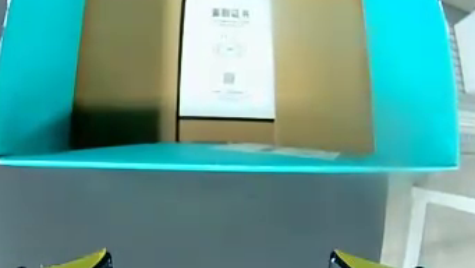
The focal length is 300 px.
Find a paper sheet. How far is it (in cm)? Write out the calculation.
Location: (227, 53)
Endpoints: (181, 57), (272, 57)
Size in the image = 272 - 181 = 91 px
True size: about 11.1 cm
Distance = focal length * true size / size in the image = 300 * 11.1 / 91 = 36.6 cm
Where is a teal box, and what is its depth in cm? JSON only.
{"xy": [41, 34], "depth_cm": 24.5}
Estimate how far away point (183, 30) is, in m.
0.34
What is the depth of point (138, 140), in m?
0.34
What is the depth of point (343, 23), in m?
0.34
